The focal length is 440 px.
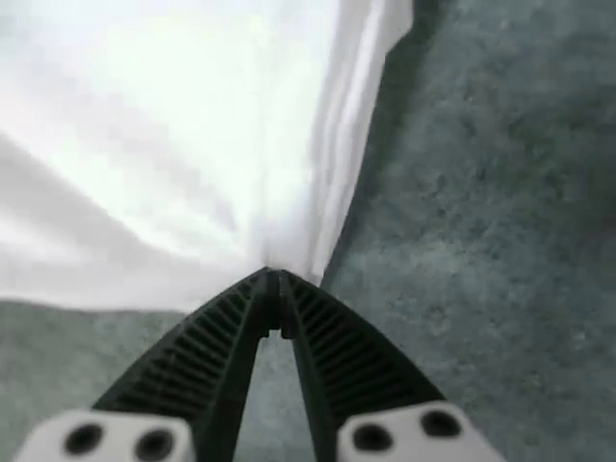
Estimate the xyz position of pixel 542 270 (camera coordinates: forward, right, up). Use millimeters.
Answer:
(125, 68, -13)

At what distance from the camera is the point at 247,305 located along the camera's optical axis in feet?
0.374

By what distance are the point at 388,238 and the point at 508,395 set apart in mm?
80

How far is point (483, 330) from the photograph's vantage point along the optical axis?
0.140 metres

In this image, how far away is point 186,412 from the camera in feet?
0.268

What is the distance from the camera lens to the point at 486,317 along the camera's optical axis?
13.7cm

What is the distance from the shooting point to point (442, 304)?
13.6 centimetres

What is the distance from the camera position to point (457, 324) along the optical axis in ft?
0.459

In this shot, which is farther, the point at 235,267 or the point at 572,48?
the point at 235,267

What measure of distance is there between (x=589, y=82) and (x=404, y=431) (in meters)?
0.084

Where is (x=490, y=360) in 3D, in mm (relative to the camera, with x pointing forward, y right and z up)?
(147, 63, -45)

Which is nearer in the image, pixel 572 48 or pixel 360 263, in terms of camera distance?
pixel 572 48

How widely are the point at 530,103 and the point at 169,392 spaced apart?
0.100 meters

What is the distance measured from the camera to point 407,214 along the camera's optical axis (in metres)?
0.120

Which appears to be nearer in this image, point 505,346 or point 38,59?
point 38,59

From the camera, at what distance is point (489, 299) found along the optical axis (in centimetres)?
13.3

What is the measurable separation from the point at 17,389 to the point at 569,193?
21.9 centimetres

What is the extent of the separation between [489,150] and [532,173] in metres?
0.013

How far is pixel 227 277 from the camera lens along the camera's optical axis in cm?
14.3

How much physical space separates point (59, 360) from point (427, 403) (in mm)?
150

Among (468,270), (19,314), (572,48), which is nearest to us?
(572,48)

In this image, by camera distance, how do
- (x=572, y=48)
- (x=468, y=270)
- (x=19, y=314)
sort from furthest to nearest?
(x=19, y=314), (x=468, y=270), (x=572, y=48)

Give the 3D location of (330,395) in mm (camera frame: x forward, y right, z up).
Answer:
(88, 6, -34)
